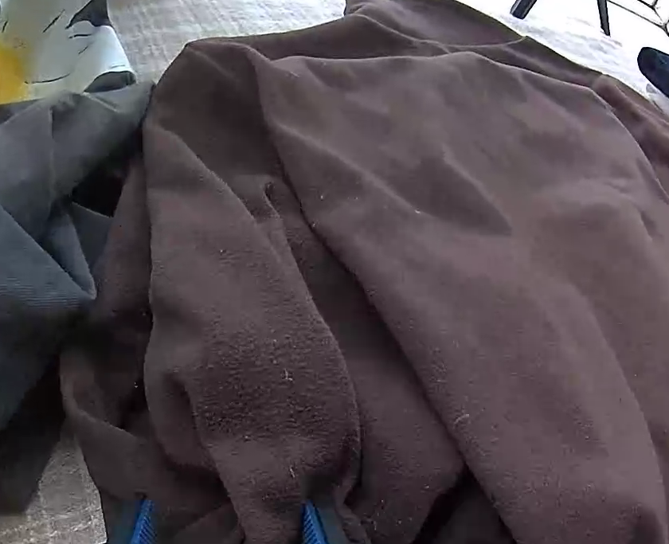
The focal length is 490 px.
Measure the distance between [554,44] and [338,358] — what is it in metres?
0.414

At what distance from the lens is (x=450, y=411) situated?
11.6cm

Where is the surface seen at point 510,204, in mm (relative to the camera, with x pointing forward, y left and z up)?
(180, -68, 28)

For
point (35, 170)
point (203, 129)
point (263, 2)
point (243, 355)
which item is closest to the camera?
point (243, 355)

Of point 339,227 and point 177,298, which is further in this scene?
point 339,227

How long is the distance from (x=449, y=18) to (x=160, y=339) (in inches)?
11.48

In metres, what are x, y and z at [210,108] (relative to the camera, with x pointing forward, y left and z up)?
(0.170, 0.042, 0.061)

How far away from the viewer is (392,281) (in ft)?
0.443

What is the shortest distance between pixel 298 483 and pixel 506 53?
0.293 m

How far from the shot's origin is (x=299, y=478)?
0.100 m

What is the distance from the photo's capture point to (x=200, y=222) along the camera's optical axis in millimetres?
131

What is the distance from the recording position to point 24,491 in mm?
111

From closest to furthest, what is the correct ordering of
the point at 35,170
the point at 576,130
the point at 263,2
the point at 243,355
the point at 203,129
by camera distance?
the point at 243,355 < the point at 35,170 < the point at 203,129 < the point at 576,130 < the point at 263,2

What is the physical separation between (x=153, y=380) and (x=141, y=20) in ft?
0.817

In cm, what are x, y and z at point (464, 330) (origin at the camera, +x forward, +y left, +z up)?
(12.9, -3.6, -1.4)

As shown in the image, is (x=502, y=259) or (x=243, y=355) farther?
(x=502, y=259)

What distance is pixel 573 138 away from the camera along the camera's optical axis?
229mm

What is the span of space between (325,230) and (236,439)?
6.9cm

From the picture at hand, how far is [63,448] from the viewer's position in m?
0.122

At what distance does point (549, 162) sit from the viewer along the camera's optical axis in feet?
0.693

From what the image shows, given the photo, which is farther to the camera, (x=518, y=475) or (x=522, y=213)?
(x=522, y=213)

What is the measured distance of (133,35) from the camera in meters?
0.250

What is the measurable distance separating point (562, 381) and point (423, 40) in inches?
8.39
